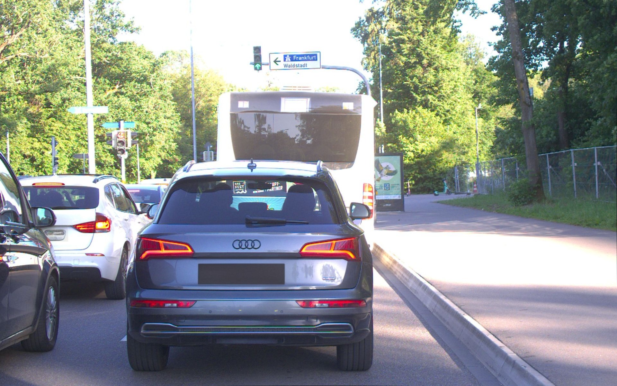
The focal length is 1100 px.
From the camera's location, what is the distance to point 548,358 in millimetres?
8193

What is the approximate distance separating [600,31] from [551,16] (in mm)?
8219

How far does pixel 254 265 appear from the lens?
7.70 meters

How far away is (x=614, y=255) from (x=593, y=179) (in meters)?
25.6

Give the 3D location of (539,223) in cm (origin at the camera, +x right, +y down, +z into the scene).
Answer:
(597, 88, 2817)

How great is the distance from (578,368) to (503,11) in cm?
4481

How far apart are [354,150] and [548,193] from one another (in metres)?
22.8

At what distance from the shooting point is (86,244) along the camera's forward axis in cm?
1298

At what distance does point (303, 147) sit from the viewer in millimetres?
17203

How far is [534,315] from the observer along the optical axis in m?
10.6

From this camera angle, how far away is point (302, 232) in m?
7.77

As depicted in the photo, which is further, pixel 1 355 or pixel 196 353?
pixel 196 353

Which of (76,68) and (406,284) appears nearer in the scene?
(406,284)

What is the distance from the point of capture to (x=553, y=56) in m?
53.7

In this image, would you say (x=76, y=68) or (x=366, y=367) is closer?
(x=366, y=367)

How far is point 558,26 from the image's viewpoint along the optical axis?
146 ft

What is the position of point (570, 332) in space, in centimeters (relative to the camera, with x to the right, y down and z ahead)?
(227, 123, 949)

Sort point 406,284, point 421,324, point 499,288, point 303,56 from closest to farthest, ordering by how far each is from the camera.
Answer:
point 421,324 < point 499,288 < point 406,284 < point 303,56

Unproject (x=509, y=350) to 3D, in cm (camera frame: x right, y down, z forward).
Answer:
(161, 127, 873)

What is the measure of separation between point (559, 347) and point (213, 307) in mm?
2887

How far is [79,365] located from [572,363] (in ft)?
12.9

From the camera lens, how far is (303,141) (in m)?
17.2

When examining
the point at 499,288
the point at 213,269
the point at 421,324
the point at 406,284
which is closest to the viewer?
the point at 213,269
